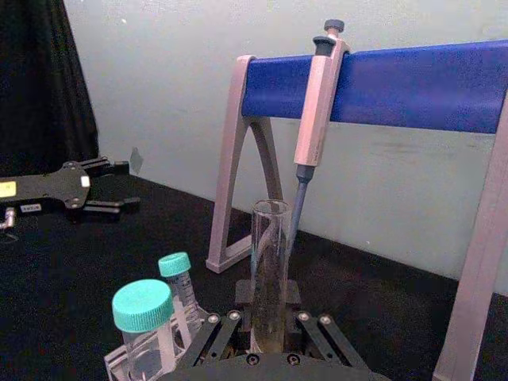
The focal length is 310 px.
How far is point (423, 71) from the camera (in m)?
0.26
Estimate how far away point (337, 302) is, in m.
0.35
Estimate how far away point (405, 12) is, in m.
0.35
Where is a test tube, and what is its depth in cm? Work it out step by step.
Position in the image: (141, 303)
Edge pixels: (122, 333), (169, 327)
Span in the image = √((169 − 122)² + (333 − 327)²) = 47 px
Actual span ≈ 2.6 cm
Depth = focal length × actual span / span in the image = 310 × 2.6 / 47 = 17.1 cm
